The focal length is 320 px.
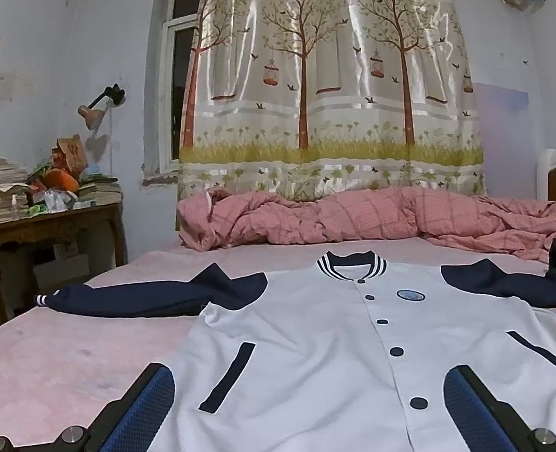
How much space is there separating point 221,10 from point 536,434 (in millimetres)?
1821

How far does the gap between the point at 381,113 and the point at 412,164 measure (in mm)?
282

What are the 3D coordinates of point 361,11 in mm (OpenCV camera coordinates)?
(373, -1075, 1277)

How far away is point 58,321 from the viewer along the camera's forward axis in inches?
20.15

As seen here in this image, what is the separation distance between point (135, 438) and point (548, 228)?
116.6 cm

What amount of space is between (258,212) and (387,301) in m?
0.741

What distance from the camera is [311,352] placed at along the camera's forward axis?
1.246ft

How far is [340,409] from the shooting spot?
254 mm

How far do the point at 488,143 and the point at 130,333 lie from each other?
1746 millimetres

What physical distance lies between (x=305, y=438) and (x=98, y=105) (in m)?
1.937

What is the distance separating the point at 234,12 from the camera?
4.458 feet

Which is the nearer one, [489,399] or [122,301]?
[489,399]

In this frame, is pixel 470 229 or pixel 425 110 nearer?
pixel 470 229

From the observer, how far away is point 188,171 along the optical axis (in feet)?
4.674

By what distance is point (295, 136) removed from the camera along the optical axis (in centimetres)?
151.8

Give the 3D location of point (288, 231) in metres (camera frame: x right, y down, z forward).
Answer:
(0.039, 0.022, 1.170)

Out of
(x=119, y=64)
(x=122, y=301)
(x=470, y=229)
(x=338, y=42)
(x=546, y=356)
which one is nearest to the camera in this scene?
(x=546, y=356)

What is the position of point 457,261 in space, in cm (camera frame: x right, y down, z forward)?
(50.7, 8.8, 80.0)

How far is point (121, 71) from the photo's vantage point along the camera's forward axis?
156.2 cm

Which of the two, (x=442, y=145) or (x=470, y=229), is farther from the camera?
(x=442, y=145)

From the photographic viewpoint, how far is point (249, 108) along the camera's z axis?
4.709 ft

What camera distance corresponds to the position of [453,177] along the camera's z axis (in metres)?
1.377

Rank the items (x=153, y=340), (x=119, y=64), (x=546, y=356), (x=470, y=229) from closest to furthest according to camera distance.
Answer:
(x=546, y=356) → (x=153, y=340) → (x=470, y=229) → (x=119, y=64)
